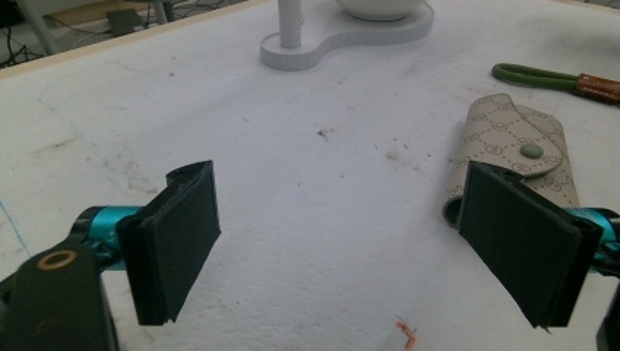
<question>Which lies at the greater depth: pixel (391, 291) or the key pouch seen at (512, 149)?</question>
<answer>The key pouch seen at (512, 149)</answer>
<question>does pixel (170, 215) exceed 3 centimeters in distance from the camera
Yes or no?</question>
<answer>Yes</answer>
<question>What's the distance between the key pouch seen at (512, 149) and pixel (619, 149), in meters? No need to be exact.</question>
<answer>0.12 meters</answer>
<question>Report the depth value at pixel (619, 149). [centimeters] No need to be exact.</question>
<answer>22 centimeters</answer>
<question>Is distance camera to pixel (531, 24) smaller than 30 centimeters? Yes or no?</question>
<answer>No</answer>
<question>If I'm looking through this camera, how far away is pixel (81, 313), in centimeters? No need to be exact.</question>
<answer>5 centimeters</answer>
